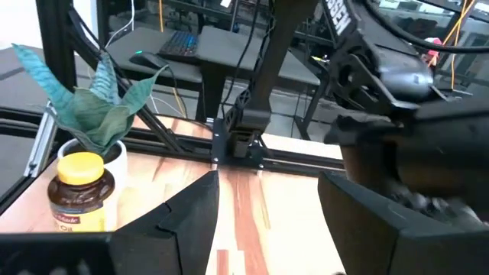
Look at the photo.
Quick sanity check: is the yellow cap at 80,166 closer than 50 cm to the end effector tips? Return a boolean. True
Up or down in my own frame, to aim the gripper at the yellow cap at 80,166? Down
